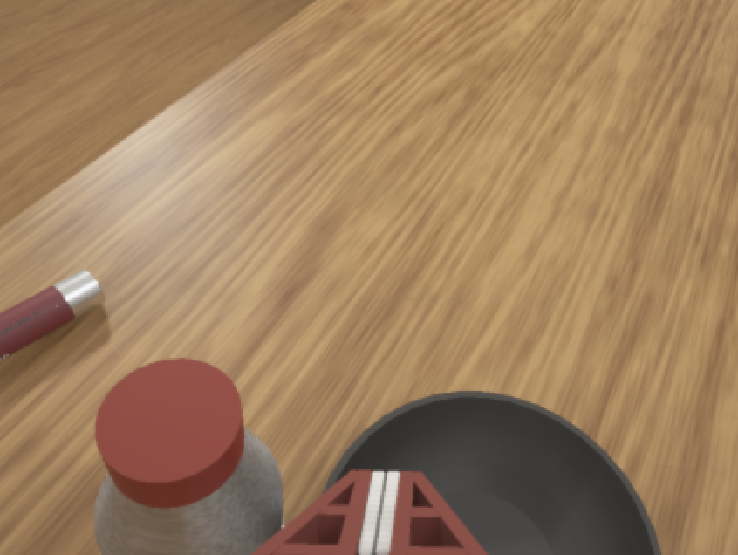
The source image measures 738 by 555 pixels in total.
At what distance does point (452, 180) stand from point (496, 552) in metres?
0.229

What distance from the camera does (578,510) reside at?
281mm

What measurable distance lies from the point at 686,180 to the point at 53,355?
39.3cm

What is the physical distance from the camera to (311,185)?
41.6 centimetres

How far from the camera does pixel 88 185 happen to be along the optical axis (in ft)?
1.313

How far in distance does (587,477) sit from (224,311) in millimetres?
188

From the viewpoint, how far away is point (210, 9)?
5.791 ft

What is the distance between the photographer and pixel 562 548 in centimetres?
27.9

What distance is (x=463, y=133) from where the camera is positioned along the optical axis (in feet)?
1.518

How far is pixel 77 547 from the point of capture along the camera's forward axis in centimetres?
27.5

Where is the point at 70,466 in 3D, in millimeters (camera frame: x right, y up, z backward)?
(-120, -77, -295)

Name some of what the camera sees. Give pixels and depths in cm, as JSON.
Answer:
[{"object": "bowl", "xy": [531, 520], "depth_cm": 28.8}, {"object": "bottle", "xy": [180, 487], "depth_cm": 14.9}, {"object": "battery", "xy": [21, 323], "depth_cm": 31.8}]

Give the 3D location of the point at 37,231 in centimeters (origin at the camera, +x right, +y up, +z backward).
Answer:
(-17.1, 2.5, -37.6)

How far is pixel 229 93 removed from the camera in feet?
1.534

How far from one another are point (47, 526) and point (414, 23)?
435 mm
